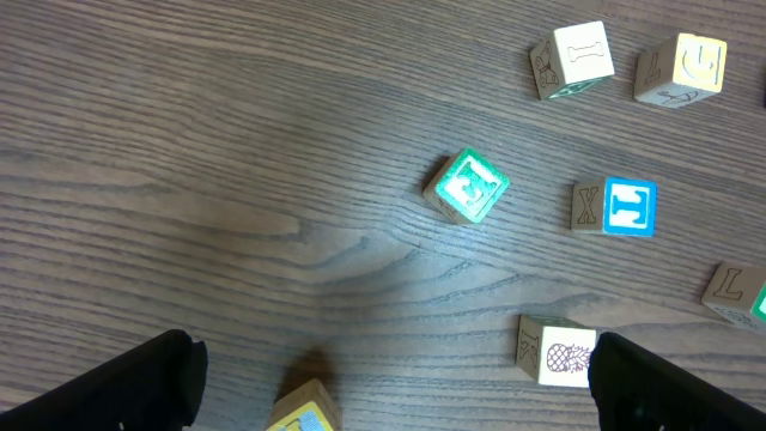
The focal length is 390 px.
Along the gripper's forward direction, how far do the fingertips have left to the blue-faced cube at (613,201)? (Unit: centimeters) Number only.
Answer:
12.1
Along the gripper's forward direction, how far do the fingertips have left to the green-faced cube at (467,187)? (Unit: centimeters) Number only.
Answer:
11.8
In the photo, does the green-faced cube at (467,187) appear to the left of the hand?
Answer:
no
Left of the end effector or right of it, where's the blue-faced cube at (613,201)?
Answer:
right
